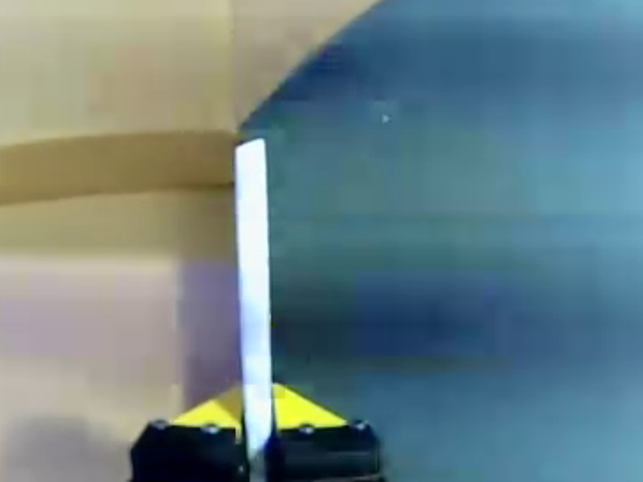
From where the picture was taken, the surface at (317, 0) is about 12.6 centimetres away.
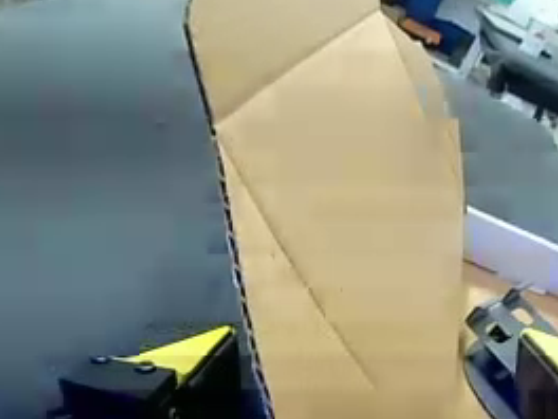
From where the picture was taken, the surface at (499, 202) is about 37.2 centimetres away.
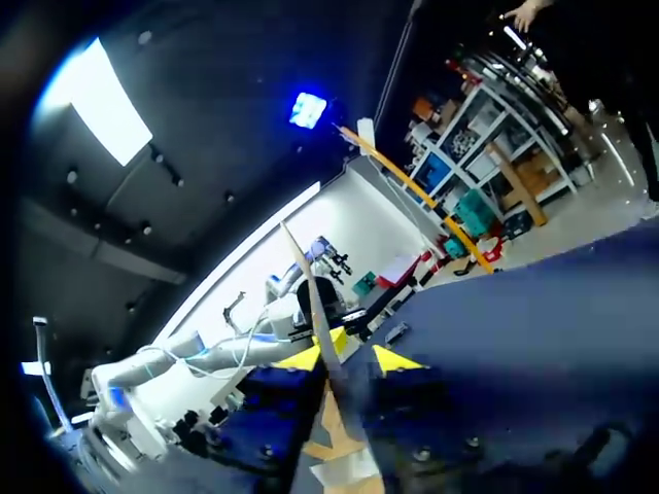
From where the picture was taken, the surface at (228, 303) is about 313.6 centimetres away.
